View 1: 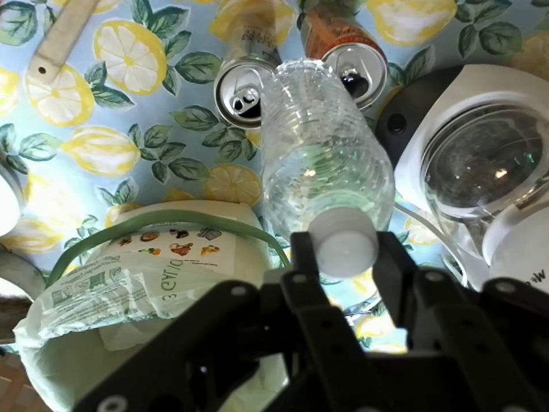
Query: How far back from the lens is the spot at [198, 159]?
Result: approximately 20.9 in
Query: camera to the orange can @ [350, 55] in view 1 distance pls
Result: approximately 12.3 in
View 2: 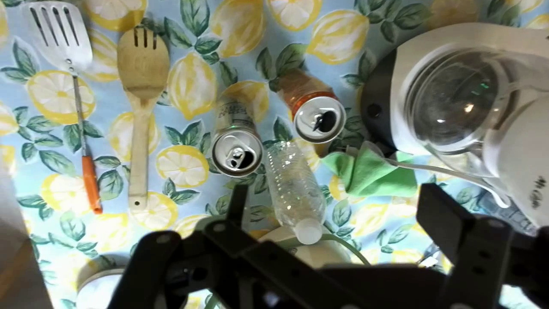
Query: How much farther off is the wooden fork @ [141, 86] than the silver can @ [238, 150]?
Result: approximately 3.8 in
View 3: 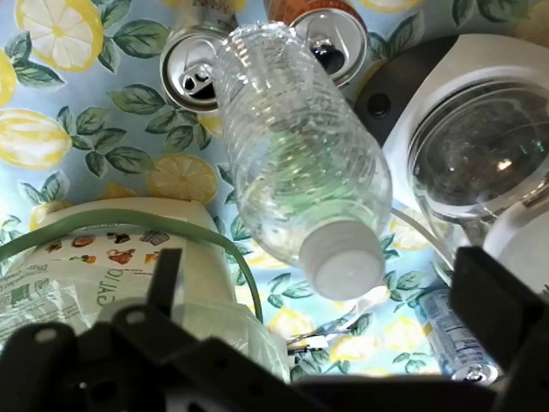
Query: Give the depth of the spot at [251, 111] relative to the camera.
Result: approximately 9.0 in
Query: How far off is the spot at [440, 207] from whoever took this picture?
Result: approximately 19.2 in
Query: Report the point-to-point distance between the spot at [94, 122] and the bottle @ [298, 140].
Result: approximately 14.0 in
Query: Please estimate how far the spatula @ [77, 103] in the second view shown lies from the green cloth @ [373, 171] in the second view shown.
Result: approximately 17.0 in
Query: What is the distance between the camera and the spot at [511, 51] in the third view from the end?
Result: approximately 18.4 in
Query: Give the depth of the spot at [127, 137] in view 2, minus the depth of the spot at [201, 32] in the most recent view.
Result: 5.9 in
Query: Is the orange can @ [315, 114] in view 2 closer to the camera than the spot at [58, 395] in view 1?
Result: yes
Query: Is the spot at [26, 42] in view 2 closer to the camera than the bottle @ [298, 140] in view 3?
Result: no
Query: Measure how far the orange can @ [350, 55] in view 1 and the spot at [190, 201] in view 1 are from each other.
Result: approximately 12.3 in
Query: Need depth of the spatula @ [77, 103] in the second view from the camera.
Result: approximately 16.9 in
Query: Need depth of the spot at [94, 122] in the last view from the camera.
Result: approximately 19.5 in
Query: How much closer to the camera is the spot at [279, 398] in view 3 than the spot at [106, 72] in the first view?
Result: 14.9 in
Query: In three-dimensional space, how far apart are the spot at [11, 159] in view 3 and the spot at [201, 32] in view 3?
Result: approximately 12.3 in
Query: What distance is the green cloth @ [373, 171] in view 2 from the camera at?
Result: approximately 18.8 in
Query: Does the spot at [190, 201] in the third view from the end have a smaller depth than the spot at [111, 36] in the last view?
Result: no
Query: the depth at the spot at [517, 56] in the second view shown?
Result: approximately 14.3 in
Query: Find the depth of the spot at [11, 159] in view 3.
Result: approximately 20.0 in
